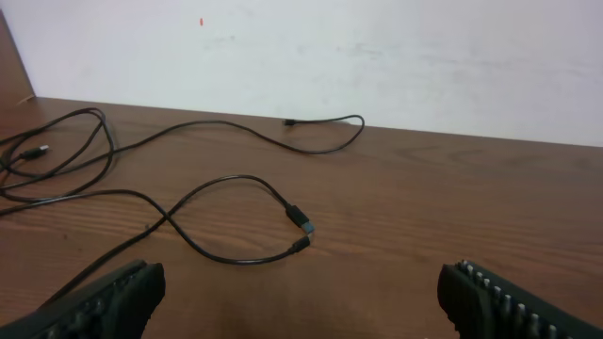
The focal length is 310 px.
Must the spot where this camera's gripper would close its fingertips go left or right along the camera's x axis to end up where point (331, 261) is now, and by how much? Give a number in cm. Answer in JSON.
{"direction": "right", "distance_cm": 2.9}

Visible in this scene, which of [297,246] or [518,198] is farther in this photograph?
[518,198]

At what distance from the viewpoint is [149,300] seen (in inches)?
3.48

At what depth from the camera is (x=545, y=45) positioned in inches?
20.60

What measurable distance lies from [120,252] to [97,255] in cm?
2.0

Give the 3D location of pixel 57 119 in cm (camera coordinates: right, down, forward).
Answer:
(-42.5, -8.9, 52.4)

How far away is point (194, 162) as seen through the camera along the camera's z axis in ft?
1.481

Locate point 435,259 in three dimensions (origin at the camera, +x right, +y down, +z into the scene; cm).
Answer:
(14.1, 9.5, 32.5)

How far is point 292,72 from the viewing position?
0.565m

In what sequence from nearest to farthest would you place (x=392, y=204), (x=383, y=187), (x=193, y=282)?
(x=193, y=282), (x=392, y=204), (x=383, y=187)

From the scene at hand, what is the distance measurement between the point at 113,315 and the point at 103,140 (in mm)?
501

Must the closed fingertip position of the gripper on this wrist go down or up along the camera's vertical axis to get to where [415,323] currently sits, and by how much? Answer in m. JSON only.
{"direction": "down", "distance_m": 0.098}

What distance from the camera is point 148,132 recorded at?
0.518 m

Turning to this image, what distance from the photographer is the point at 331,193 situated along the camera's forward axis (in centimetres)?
41.2

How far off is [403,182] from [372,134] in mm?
158

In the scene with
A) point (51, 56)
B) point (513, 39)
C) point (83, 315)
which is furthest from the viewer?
point (51, 56)

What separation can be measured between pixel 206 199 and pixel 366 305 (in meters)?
0.224

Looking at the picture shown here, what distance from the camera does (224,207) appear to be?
1.211 ft

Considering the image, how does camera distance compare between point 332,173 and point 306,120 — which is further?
point 306,120

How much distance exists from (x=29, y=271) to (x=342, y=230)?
0.304m

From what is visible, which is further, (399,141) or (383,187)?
(399,141)

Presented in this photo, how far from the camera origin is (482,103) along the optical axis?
0.580m

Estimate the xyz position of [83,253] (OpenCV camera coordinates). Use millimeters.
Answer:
(-214, 81, 294)

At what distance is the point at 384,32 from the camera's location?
20.62 inches

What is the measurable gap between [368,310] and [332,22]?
1.481ft

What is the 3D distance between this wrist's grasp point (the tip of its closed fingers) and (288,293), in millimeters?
198

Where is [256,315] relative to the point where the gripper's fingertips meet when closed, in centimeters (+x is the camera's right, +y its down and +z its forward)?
(-3.8, 8.8, 16.0)
